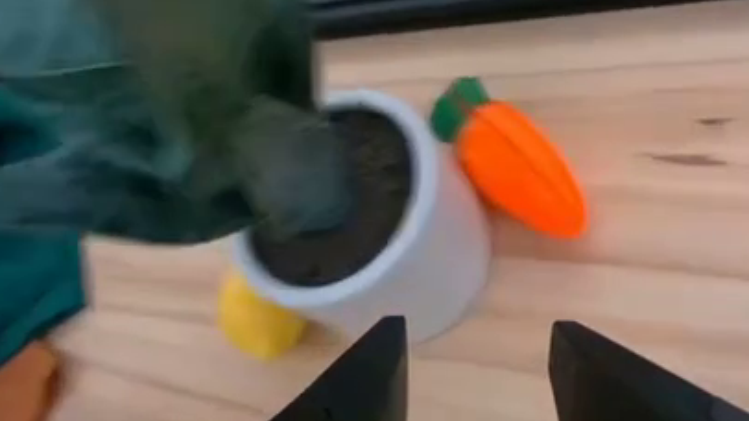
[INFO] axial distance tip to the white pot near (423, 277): 11.8 cm
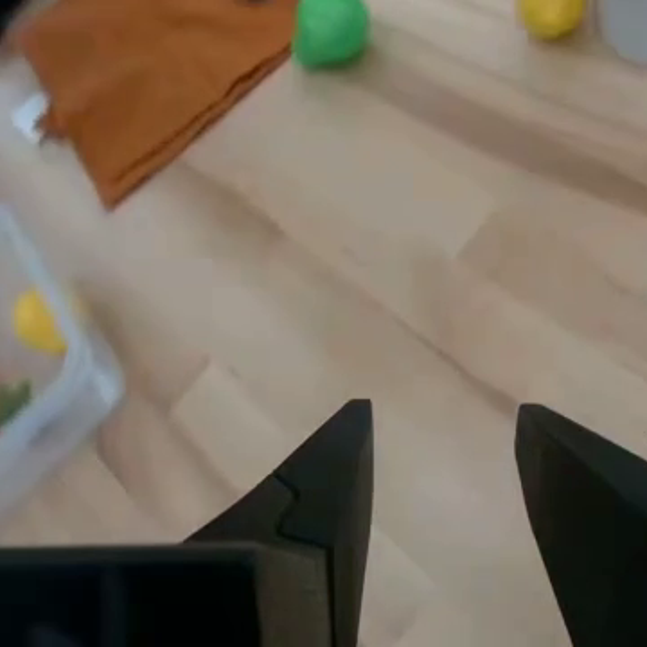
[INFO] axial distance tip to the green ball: 33.7 cm
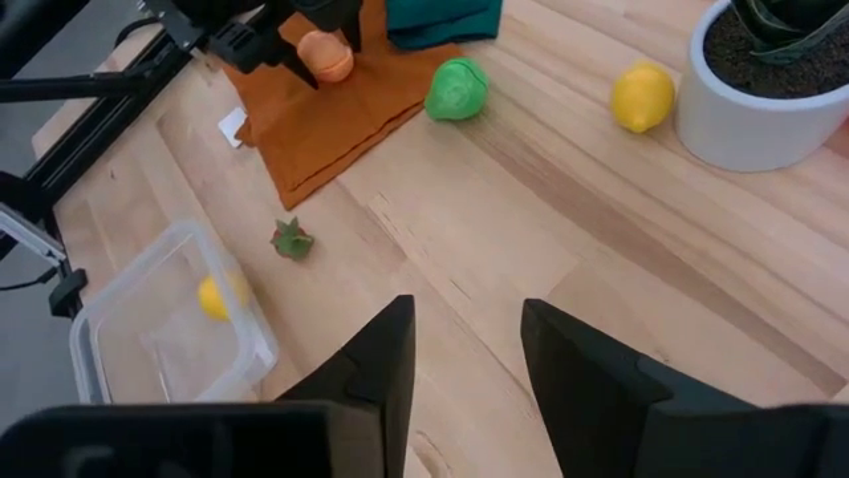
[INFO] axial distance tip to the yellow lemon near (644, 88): 22.6 cm
